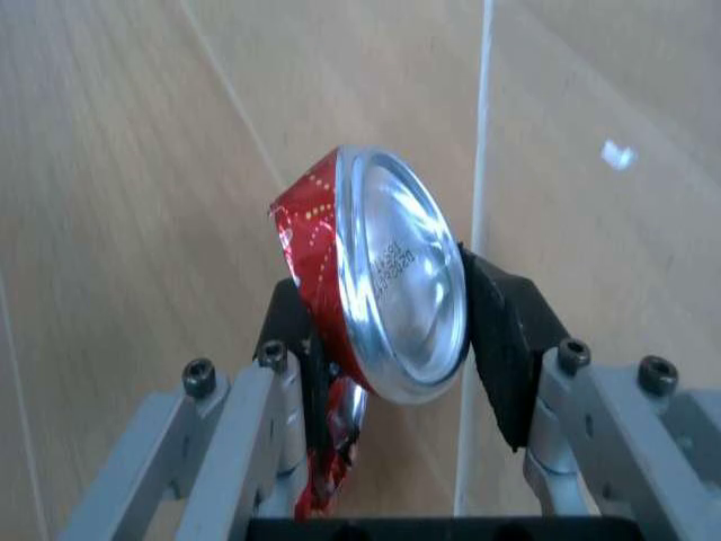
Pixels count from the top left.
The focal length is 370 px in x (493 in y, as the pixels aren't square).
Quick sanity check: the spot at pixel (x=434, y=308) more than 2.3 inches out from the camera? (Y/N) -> Y
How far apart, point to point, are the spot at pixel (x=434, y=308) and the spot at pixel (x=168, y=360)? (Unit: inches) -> 5.0
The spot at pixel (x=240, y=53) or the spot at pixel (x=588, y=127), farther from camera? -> spot at pixel (x=240, y=53)
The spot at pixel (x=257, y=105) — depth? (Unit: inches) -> 8.2
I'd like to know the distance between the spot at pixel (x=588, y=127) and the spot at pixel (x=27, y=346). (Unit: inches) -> 11.5
